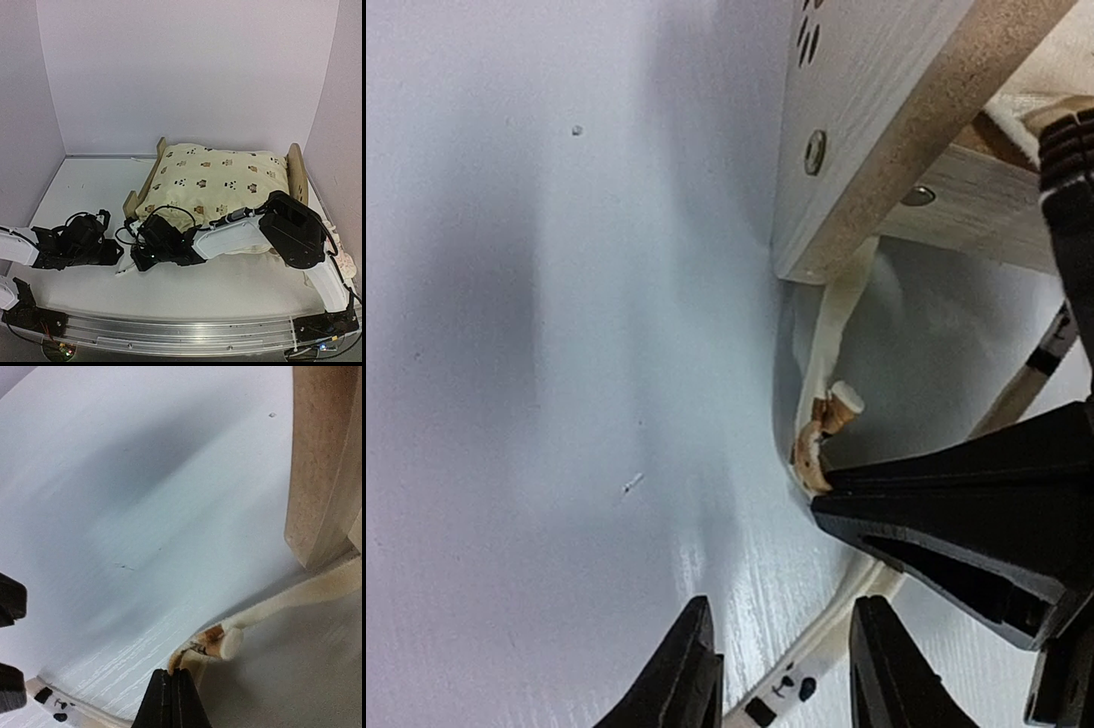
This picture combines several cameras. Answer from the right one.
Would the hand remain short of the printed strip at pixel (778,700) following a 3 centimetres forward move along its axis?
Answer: nope
